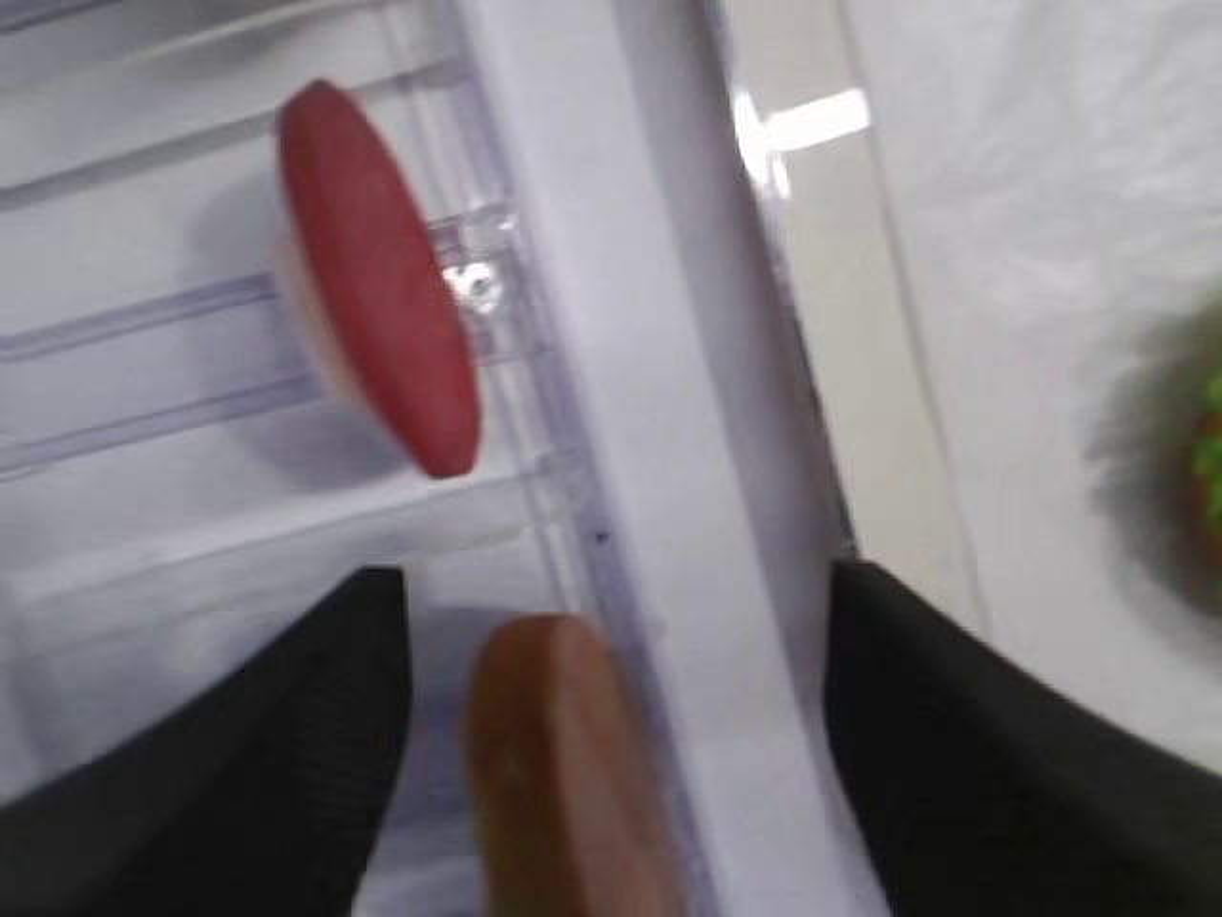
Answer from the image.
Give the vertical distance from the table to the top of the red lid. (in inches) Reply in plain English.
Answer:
Its top is 3.3 in up.
